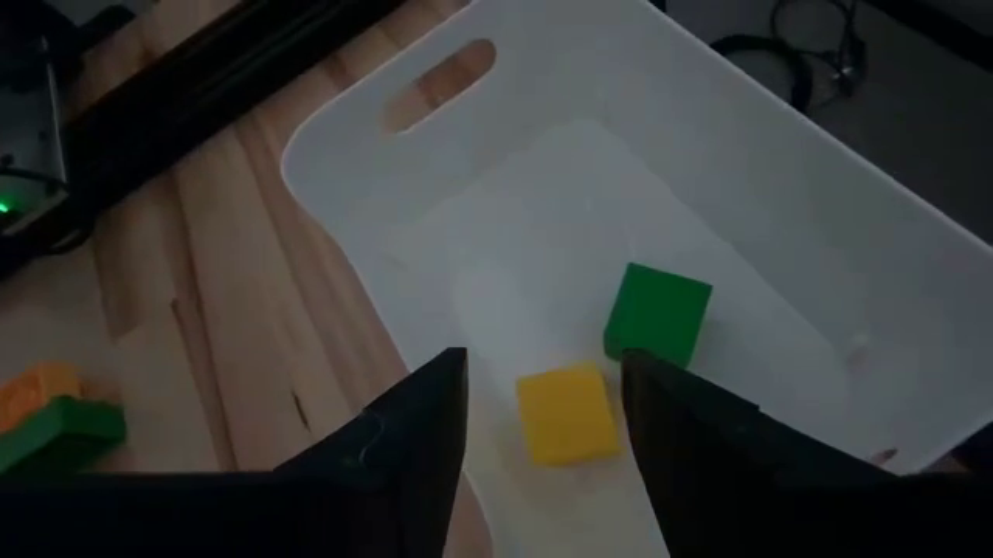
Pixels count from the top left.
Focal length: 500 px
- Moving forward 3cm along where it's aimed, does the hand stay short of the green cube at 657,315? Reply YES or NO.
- YES
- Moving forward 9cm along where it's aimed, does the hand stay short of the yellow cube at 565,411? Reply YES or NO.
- NO
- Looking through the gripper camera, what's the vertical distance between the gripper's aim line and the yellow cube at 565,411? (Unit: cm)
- Go 4.5cm down.
